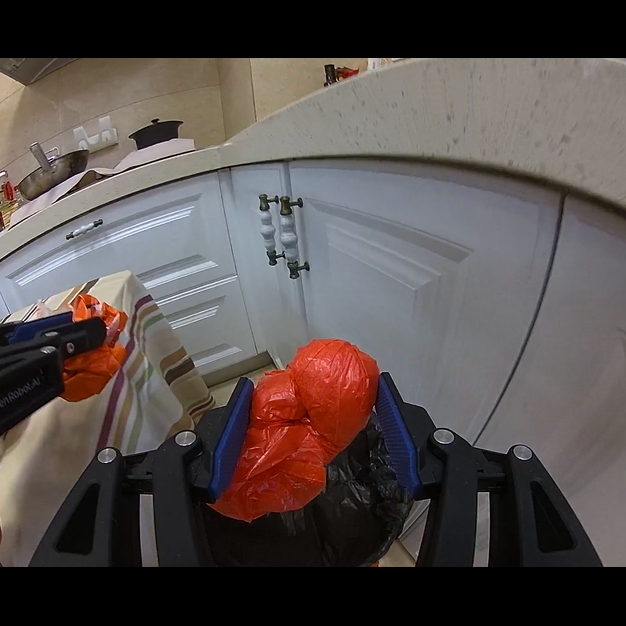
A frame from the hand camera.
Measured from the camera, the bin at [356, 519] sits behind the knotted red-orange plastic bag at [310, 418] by 17.6 centimetres.
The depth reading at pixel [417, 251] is 20.1 centimetres.
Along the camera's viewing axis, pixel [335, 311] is 36.7 centimetres out.
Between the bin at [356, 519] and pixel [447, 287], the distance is 29.6 centimetres.
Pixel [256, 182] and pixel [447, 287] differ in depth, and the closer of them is pixel [447, 287].
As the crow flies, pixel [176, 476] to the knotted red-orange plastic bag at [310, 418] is 5.8 centimetres.
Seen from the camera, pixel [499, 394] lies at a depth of 16.2 centimetres.
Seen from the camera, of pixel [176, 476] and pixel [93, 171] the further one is pixel [93, 171].
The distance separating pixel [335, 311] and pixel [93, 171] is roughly 74.0 centimetres.
